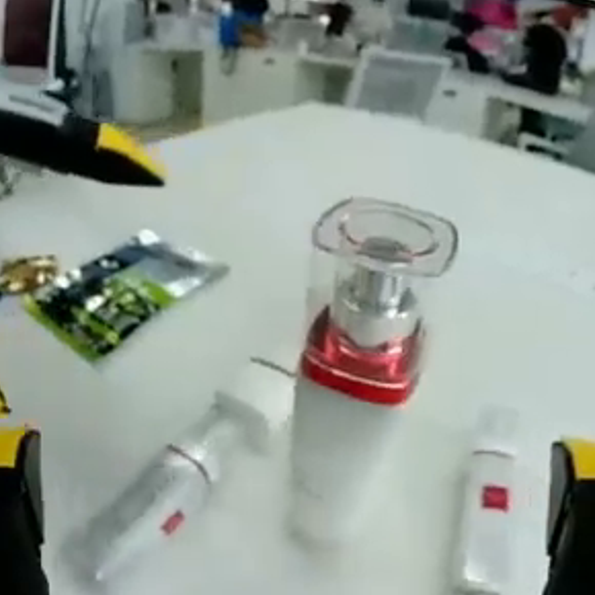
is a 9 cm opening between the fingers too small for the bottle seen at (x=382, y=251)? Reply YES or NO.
NO
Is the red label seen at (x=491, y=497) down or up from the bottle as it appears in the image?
down
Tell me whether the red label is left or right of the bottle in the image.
right
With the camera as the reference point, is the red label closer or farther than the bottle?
farther
